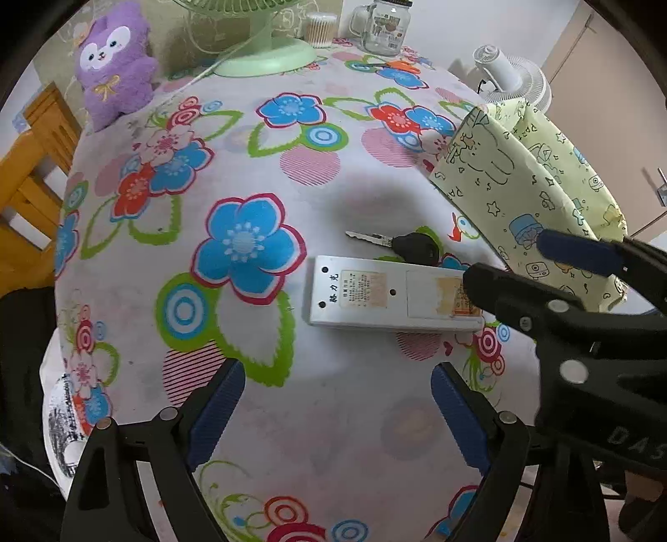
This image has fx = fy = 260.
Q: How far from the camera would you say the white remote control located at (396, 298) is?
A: I'd estimate 6.2 in.
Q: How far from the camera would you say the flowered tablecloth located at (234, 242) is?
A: I'd estimate 7.1 in.
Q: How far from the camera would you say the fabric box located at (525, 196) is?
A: I'd estimate 5.7 in.
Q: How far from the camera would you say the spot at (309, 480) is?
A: I'd estimate 5.3 in.
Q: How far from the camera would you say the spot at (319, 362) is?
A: I'd estimate 6.4 in.
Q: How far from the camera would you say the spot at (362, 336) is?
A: I'd estimate 6.7 in.
